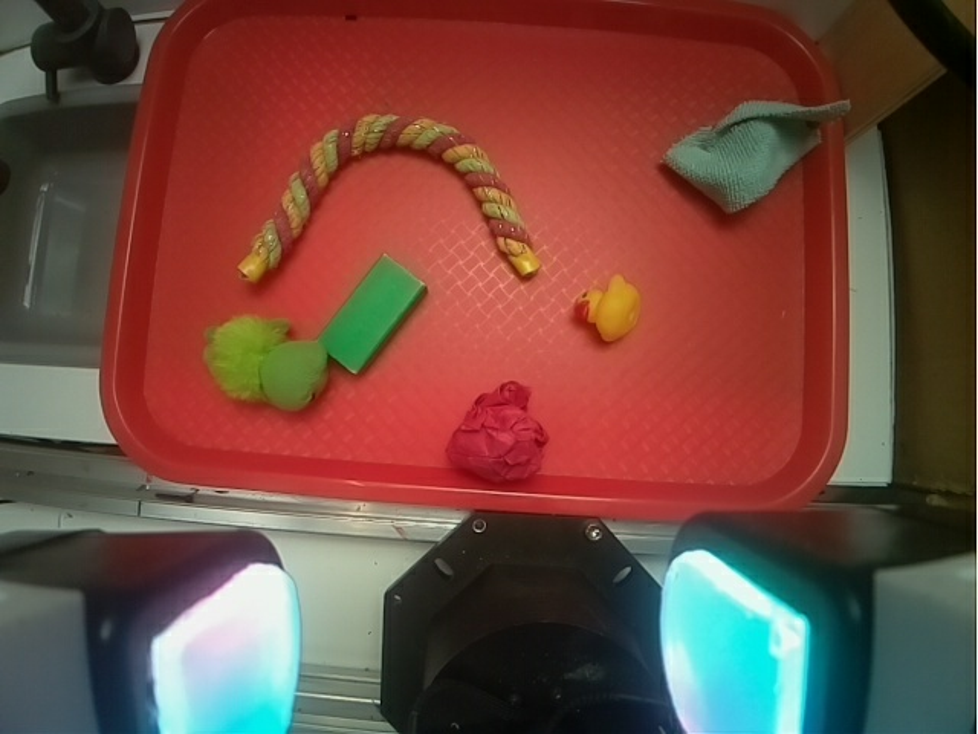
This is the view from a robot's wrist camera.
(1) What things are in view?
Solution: A red tray holds a twisted rope-like toy, a pale teal cloth, a green block, a fuzzy green toy, a yellow rubber duck and a crumpled red paper ball, with a sink and faucet beside it.
(2) Does a 5 cm opening suffice to grasp the block near (376,314) across its width? Answer yes or no.
Solution: yes
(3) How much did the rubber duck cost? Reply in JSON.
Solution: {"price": null, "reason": "The photo doesn't show what the duck cost."}
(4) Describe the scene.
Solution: A red tray with a few small, colourful items spread across it is seen from above. Part of a grey sink and a dark faucet show on the left, and black gripper parts with glowing, bluish-white fingertips are at the bottom.
